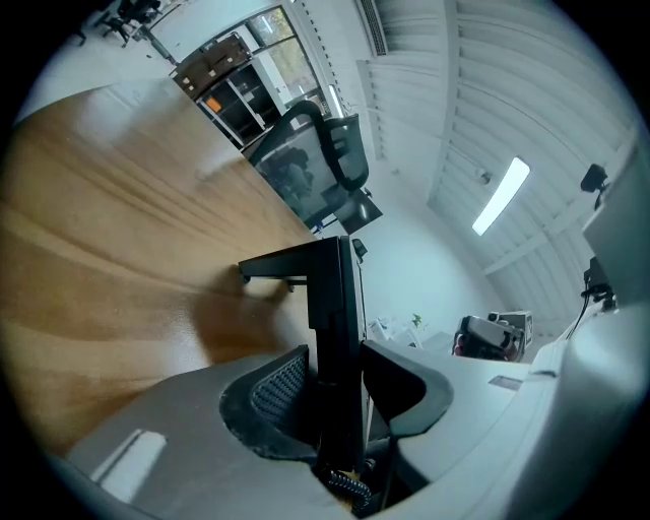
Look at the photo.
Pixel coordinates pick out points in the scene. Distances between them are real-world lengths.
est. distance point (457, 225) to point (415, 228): 0.73 m
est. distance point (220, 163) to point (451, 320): 3.03 m
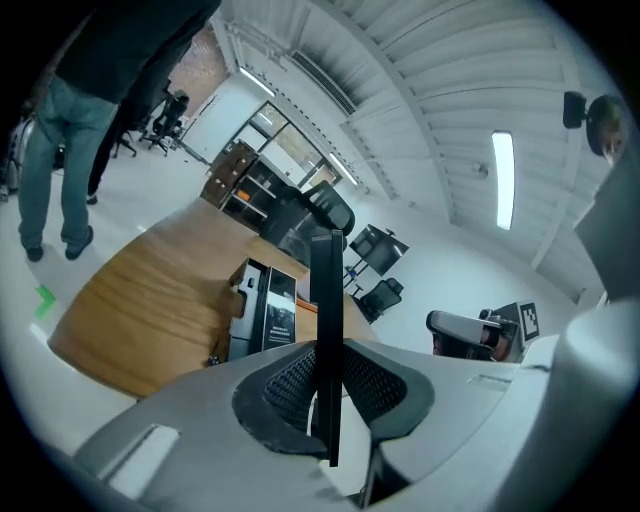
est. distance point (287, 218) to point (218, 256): 0.42 m
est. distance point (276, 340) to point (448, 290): 2.60 m
